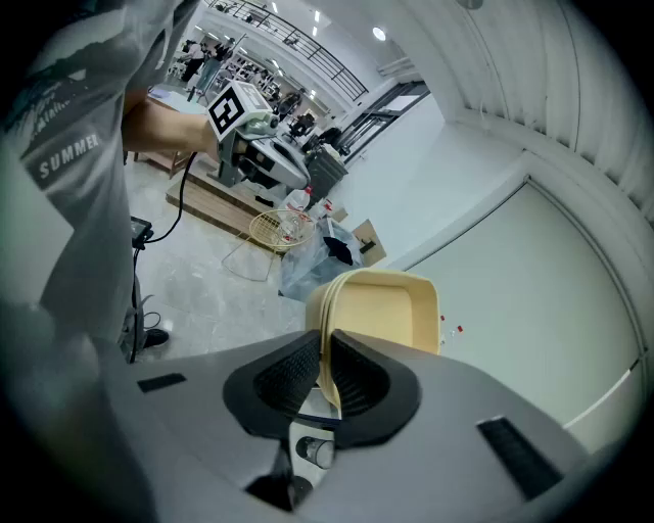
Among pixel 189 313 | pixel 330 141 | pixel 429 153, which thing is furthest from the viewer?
pixel 330 141

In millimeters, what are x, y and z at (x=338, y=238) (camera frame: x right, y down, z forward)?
(120, -205, 1591)

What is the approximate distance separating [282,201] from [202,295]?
1493 mm

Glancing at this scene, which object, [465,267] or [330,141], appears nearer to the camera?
[465,267]

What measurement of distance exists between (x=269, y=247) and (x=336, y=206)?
1.194 meters

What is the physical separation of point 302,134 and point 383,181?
4516mm

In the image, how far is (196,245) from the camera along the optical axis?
1.145 meters

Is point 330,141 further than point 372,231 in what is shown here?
Yes

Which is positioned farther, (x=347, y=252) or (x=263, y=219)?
(x=263, y=219)

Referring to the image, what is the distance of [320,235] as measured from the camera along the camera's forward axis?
1352mm

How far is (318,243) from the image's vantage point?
1.323 m

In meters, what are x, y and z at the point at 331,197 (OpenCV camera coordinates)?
(0.074, -1.017, 2.488)

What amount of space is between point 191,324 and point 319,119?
7.035 meters

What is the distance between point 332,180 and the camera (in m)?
2.099

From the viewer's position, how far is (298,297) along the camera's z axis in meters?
1.603

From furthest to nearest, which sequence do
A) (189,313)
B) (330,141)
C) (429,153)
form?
(330,141)
(429,153)
(189,313)

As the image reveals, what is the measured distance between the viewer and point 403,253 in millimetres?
1286

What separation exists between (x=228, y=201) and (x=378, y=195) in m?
1.804

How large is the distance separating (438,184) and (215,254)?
223.0 centimetres

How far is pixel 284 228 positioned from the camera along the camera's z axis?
5.274 ft

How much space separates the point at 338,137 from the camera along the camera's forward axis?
3.846m

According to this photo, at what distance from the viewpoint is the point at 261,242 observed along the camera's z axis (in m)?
1.658

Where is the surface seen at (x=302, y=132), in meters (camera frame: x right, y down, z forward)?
(-0.828, -4.320, 4.398)
